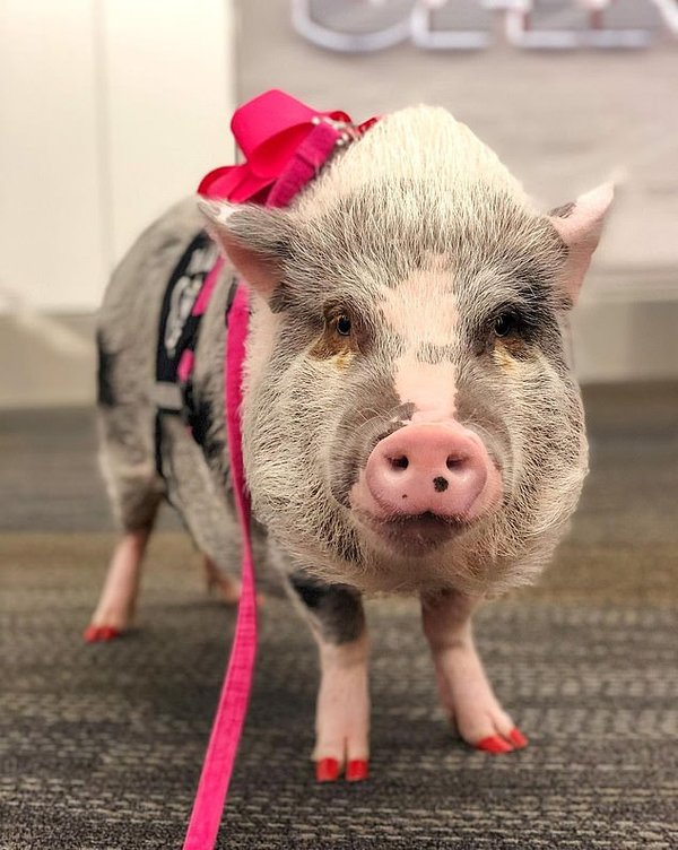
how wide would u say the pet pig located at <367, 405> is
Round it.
0.29 metres
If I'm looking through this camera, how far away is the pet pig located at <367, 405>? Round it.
0.87 metres
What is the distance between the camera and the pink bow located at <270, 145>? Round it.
1.00 metres
